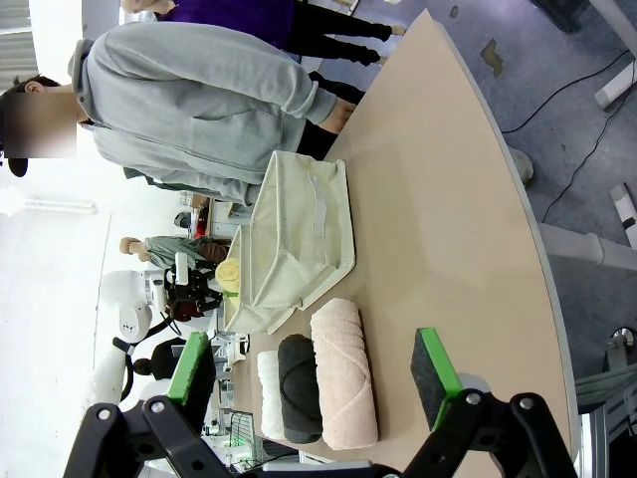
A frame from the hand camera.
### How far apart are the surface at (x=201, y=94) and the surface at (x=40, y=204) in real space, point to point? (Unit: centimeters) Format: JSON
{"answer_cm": 527.5}

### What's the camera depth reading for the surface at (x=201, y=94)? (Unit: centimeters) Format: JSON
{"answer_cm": 66.2}

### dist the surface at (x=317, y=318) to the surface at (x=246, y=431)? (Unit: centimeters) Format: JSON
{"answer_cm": 216.6}

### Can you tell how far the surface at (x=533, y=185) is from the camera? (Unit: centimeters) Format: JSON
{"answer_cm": 115.0}

